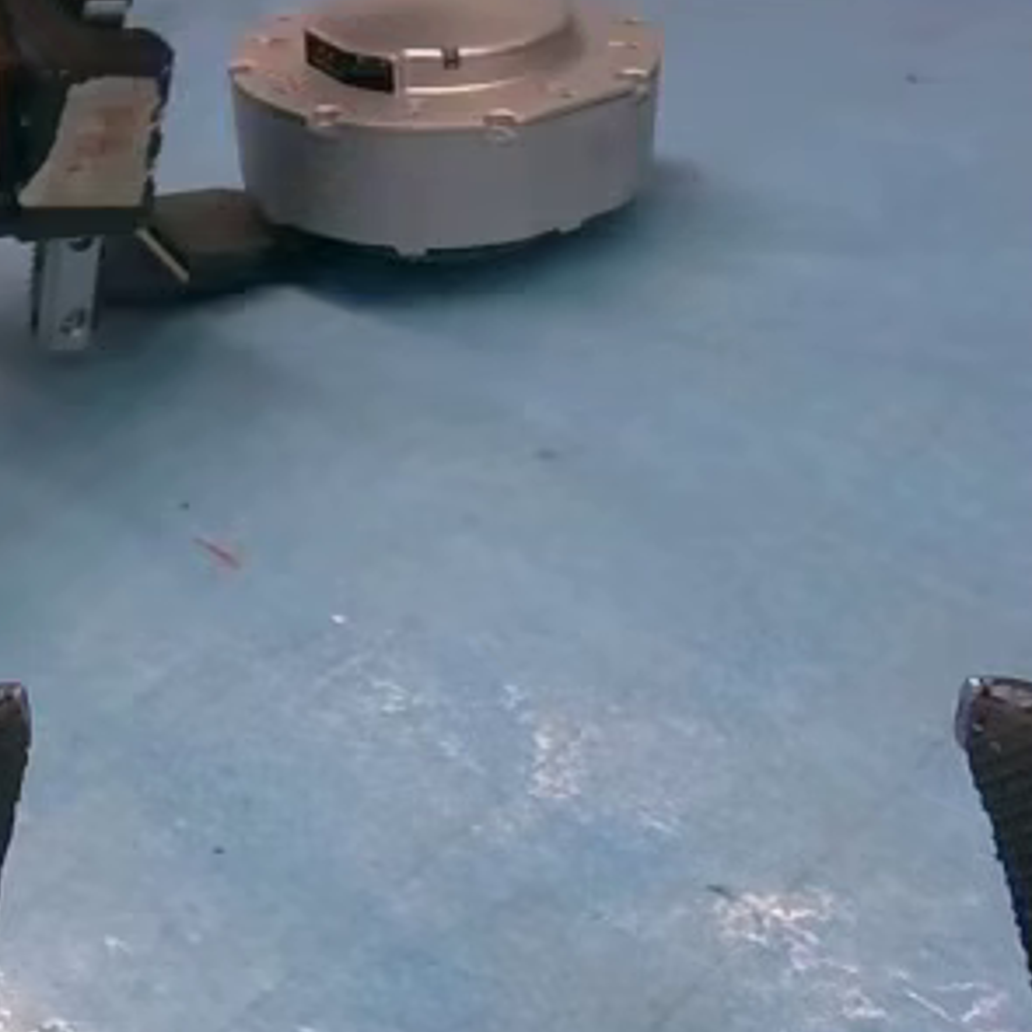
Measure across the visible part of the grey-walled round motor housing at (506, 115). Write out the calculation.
Real size ≈ 9.7 cm
Edge pixels: (236, 115), (655, 115)
Apparent size = 655 - 236 = 419 px
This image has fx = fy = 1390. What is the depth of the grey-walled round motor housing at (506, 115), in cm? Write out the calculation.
Distance = focal length * real size / apparent size = 1390 * 9.7 / 419 = 32.2 cm
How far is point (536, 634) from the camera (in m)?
0.238
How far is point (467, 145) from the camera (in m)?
0.298
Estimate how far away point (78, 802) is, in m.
0.223
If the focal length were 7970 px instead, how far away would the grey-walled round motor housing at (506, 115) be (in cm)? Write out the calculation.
Distance = focal length * real size / apparent size = 7970 * 9.7 / 419 = 184.5 cm
